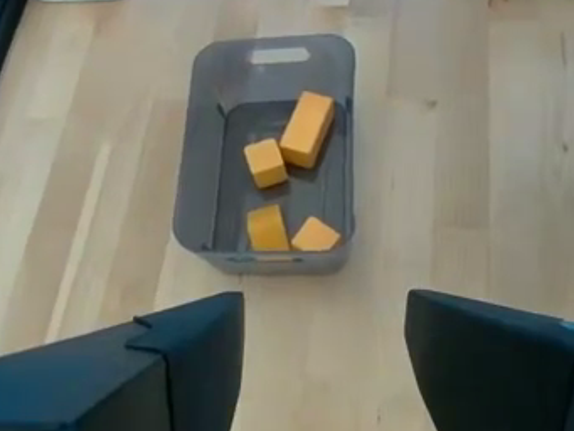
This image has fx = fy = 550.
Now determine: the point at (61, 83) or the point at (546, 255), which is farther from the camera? I'd go with the point at (61, 83).
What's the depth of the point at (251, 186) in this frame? Approximately 516 millimeters.
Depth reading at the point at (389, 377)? 432 millimeters from the camera.
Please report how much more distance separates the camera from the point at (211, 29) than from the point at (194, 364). Just about 525 millimeters.
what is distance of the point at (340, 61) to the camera Around 484 millimeters.
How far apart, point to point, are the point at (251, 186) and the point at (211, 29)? approx 202 millimeters
